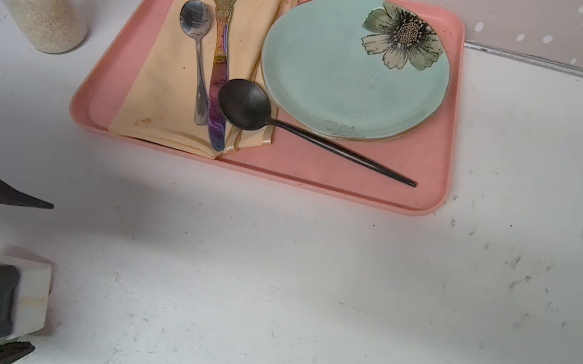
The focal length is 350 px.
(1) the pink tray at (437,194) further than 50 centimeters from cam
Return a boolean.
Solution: False
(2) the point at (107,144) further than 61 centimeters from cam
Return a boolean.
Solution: False
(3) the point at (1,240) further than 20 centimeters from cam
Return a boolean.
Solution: True
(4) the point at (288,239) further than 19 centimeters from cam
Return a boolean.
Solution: True
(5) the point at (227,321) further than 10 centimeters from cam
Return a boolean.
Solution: True
